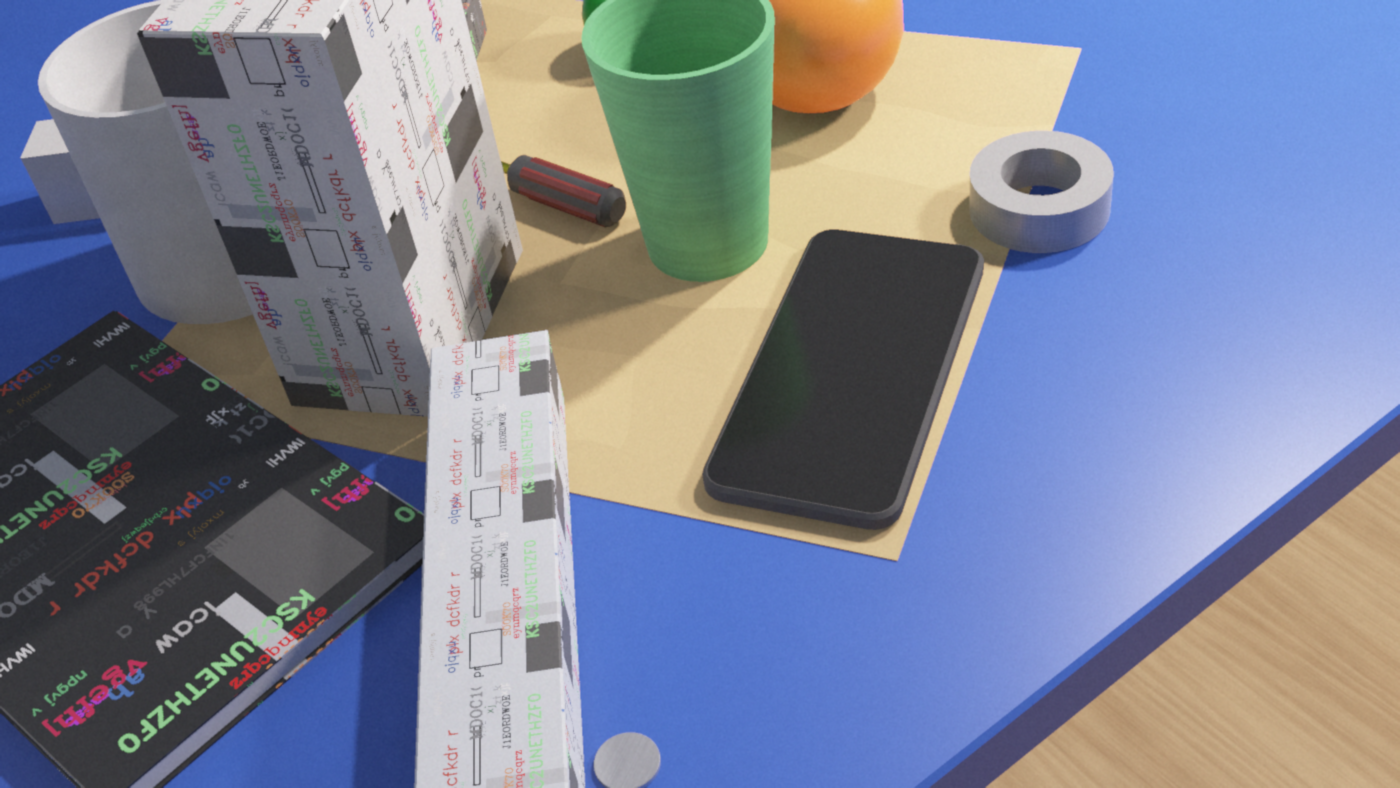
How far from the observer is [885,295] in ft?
1.981

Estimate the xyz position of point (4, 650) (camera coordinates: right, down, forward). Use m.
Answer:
(-0.232, 0.086, 0.522)

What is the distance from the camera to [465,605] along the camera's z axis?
1.578ft

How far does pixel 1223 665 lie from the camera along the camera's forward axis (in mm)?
1489

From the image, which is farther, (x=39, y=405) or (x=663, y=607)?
(x=39, y=405)

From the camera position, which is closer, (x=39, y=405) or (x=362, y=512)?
(x=362, y=512)

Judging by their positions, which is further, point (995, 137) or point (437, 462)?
point (995, 137)

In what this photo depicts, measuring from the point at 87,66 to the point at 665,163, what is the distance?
0.804 ft

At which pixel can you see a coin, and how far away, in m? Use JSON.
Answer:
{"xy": [627, 761], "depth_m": 0.475}

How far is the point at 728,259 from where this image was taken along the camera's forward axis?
2.059ft

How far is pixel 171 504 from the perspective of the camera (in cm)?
56.3

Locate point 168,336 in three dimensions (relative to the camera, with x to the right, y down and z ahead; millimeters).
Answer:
(-220, -24, 649)

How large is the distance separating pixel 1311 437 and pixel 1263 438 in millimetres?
16

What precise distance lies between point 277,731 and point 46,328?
10.05 inches

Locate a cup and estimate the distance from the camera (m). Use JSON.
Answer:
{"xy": [690, 125], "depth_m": 0.572}

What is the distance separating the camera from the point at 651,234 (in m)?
0.627

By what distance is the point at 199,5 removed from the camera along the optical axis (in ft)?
1.643

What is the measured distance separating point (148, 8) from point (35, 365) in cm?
15.2

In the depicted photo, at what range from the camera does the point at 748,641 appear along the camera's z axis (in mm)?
504
